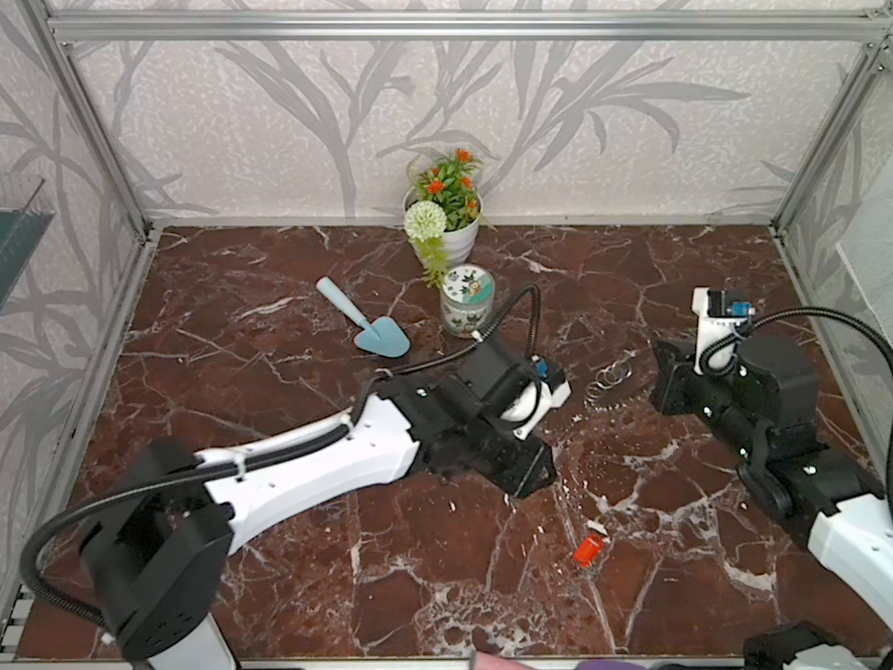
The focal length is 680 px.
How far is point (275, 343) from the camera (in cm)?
107.6
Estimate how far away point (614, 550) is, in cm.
86.6
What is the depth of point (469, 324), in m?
1.05
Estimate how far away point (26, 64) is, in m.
0.95
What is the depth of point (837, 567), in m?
0.54
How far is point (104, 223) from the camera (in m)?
1.18
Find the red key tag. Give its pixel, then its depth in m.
(592, 546), 0.868 m
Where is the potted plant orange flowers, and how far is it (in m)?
(441, 213), 1.044 m
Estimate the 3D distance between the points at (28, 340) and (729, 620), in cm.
99.6
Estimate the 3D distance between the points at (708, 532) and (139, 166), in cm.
106.1
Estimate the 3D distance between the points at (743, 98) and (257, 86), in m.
0.78
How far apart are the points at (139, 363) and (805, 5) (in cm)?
112.7
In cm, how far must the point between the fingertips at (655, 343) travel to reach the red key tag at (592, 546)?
27.6
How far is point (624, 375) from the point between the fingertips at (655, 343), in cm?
5.4
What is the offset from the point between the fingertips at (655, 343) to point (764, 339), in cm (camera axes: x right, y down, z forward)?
4.4, -2.1, -18.1
